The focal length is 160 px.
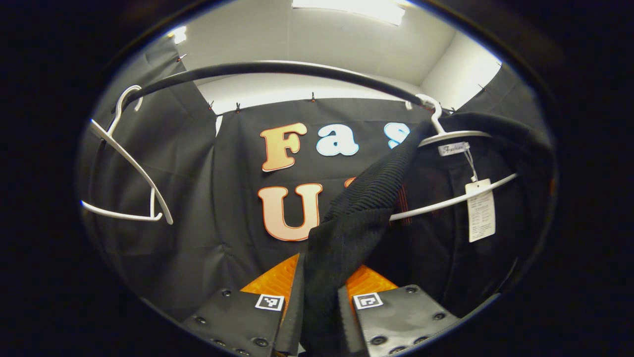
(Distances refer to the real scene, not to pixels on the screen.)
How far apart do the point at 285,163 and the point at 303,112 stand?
435 mm

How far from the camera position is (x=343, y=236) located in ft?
0.339

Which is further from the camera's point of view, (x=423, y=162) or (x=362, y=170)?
(x=362, y=170)

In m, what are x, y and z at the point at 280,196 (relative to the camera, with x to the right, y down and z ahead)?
(-0.177, 0.089, 0.755)

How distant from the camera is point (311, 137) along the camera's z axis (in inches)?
33.87

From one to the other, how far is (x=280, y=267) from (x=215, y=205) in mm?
831

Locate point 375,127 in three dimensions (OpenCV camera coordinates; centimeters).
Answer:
(35.5, -36.8, 86.9)

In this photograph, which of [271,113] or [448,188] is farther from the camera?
[271,113]

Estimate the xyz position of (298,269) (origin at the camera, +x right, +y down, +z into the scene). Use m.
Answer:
(-0.014, 0.077, 0.104)

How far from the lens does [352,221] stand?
108 mm

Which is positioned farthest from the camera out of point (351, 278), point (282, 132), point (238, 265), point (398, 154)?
point (282, 132)

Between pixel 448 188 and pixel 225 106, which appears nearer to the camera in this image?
pixel 448 188

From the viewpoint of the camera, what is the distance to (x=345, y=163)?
0.791 metres

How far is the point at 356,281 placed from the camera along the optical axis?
0.083 meters

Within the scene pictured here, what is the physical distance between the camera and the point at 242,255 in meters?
0.688

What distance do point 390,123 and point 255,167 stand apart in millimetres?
860

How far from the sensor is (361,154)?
81.2cm

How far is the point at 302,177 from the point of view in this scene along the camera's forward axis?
2.533 ft

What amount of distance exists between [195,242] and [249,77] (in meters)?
1.943

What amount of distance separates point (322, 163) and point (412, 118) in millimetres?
751

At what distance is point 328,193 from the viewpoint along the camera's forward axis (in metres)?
0.739

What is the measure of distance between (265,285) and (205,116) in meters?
1.138

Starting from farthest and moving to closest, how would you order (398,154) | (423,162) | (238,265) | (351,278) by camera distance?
(238,265), (423,162), (398,154), (351,278)
